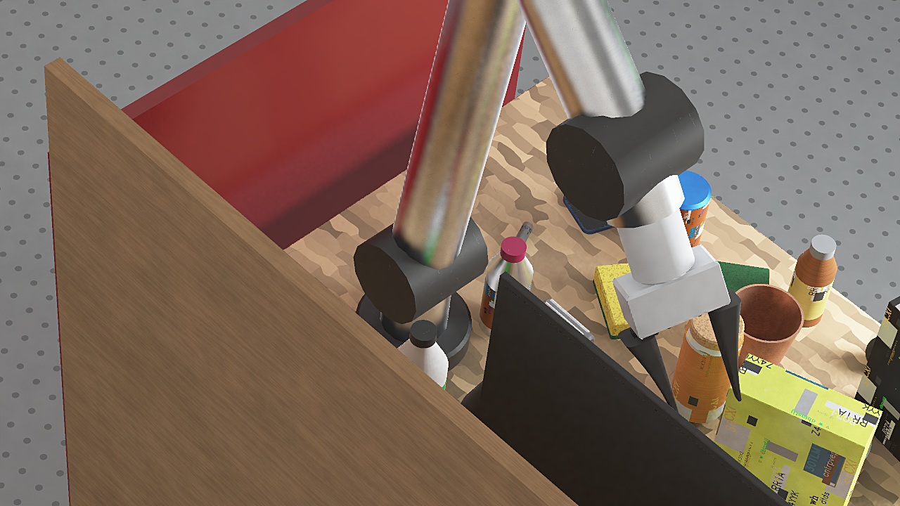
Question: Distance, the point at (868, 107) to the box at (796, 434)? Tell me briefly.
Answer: Somewhere around 6.3 ft.

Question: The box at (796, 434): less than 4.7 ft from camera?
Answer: No

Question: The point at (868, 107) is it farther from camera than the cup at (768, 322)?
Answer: Yes

